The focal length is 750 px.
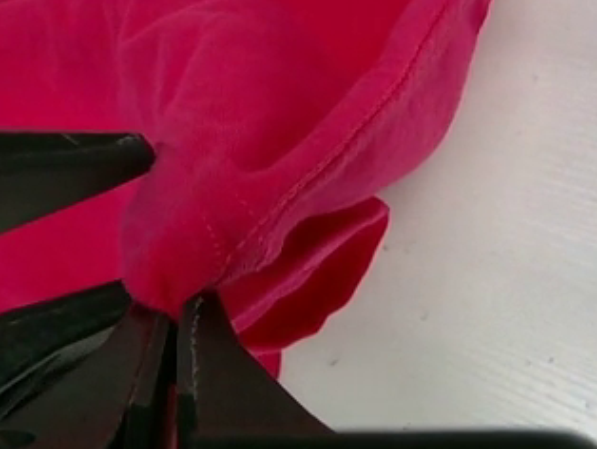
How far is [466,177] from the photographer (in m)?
0.318

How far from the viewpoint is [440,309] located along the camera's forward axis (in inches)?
13.05

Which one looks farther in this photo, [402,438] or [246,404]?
[246,404]

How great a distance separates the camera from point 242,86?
0.175 metres

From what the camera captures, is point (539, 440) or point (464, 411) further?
point (464, 411)

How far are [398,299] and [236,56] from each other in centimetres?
18.0

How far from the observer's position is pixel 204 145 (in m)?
0.157

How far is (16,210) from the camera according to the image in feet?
0.549

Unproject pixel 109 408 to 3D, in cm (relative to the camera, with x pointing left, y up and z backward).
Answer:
(2.1, -2.0, -8.2)

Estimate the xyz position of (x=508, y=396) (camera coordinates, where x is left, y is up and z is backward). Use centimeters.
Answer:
(-8.5, -7.1, -32.4)

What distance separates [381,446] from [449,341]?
12.03 inches

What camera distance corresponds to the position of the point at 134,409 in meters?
0.082

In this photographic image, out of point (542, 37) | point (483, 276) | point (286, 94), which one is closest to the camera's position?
point (286, 94)

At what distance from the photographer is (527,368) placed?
1.048 ft

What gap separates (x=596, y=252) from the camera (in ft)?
0.989

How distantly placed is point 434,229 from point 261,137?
17.9 cm

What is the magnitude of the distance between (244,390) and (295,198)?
6.5 centimetres

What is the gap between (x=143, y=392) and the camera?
0.289 feet

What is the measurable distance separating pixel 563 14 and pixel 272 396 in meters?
0.251

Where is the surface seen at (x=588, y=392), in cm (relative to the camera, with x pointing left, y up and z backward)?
(-11.2, -6.5, -31.0)

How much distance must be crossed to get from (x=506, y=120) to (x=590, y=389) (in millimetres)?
110

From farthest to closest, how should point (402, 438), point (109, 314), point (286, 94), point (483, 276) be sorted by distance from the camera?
1. point (483, 276)
2. point (286, 94)
3. point (109, 314)
4. point (402, 438)

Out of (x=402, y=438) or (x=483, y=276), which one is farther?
(x=483, y=276)
